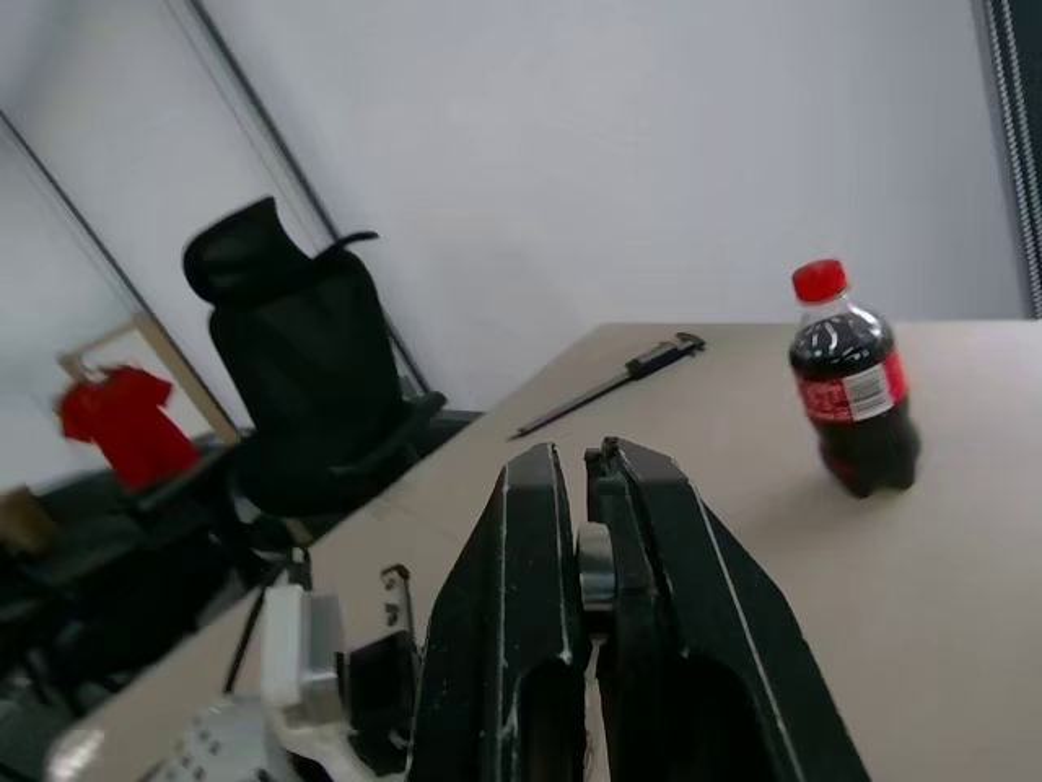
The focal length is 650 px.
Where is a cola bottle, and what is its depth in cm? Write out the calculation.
Location: (844, 357)
Edge pixels: (815, 261), (883, 486)
Apparent span = √((883 - 815)² + (486 - 261)²) = 235 px
True span ≈ 14.2 cm
Distance from the camera = focal length · true span / apparent span = 650 · 14.2 / 235 = 39.3 cm
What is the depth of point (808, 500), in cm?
42.3
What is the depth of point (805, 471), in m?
0.446
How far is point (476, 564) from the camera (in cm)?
7.0
